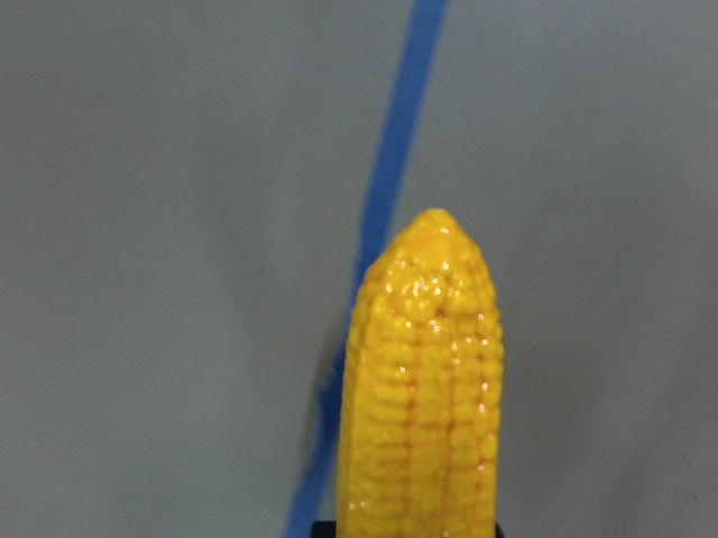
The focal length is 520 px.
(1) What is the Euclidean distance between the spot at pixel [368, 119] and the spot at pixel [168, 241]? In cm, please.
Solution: 7.8
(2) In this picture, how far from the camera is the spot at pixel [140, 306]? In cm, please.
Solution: 17.7
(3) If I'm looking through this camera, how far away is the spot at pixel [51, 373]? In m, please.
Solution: 0.182
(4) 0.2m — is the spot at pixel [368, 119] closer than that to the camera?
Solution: yes
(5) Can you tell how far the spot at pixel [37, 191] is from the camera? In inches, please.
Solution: 6.8
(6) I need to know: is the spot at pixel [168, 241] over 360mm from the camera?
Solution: no
